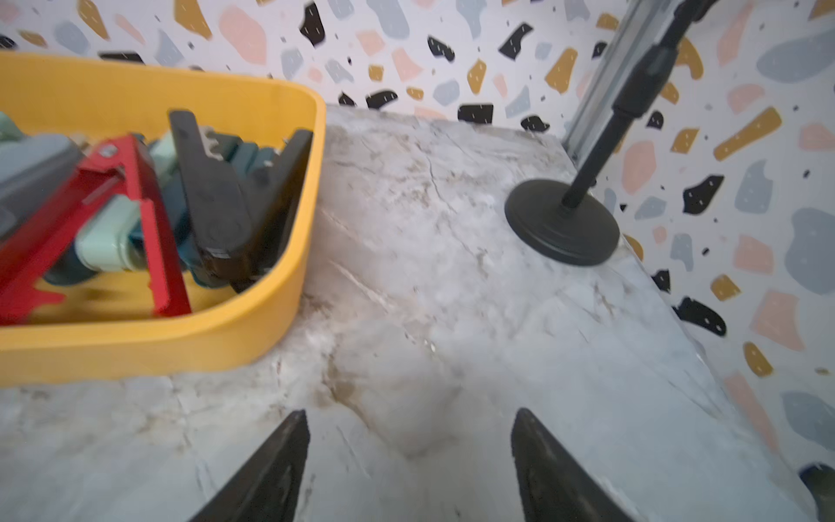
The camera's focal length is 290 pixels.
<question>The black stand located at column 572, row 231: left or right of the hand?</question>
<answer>right</answer>
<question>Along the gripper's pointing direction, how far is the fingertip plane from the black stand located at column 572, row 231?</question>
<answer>0.201 m</answer>
